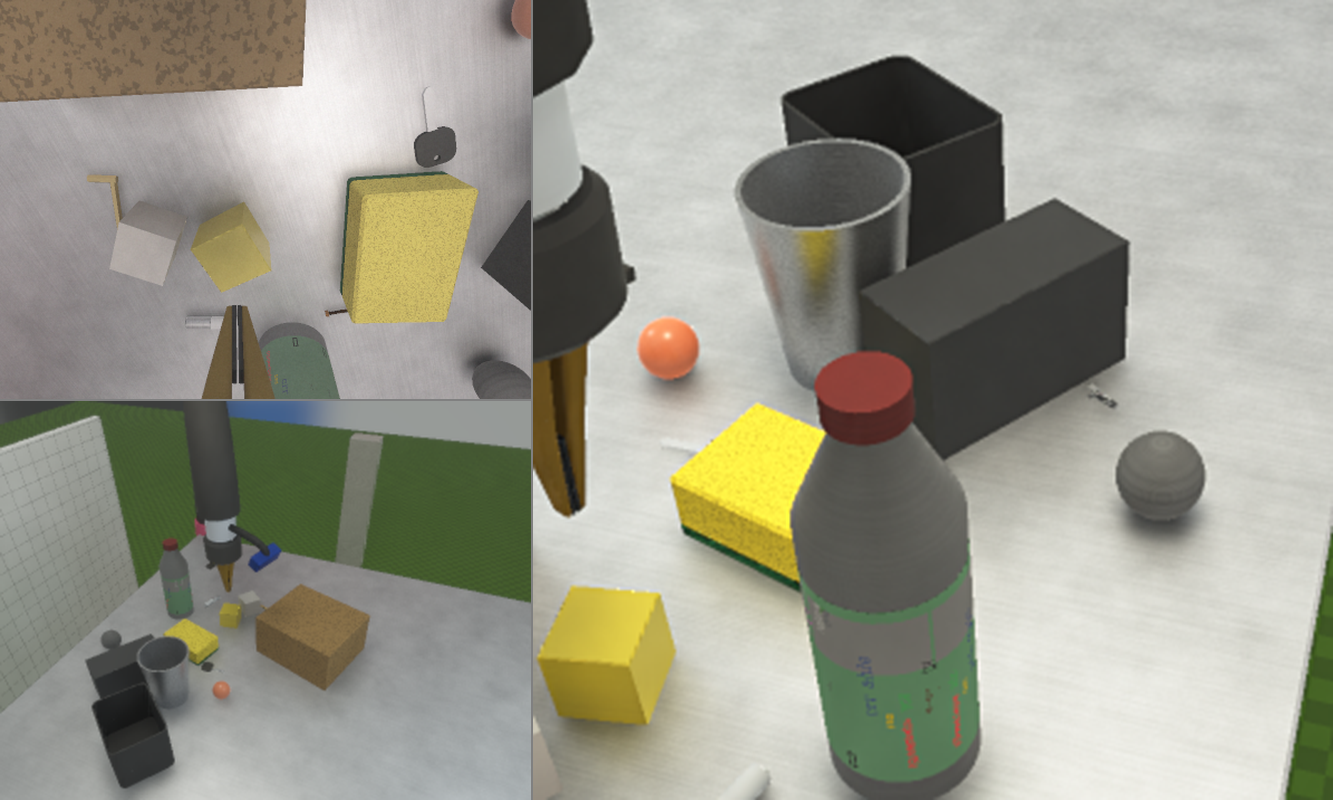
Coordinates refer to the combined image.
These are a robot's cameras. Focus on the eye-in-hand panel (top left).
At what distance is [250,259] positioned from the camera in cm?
19.6

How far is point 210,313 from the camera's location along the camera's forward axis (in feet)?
0.84

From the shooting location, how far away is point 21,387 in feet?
0.94

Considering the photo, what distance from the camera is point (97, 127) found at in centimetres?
20.0

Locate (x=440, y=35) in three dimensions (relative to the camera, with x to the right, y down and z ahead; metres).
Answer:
(0.095, -0.089, 0.191)

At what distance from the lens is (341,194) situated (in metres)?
0.22

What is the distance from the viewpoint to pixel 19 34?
10.1 cm

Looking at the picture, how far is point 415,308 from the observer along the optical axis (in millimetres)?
215

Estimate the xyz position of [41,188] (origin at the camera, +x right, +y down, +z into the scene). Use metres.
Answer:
(-0.163, -0.008, 0.213)

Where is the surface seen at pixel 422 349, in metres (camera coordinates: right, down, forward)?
(0.132, 0.129, 0.276)

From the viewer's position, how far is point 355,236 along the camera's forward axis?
204 millimetres

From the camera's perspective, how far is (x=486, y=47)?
0.19 metres
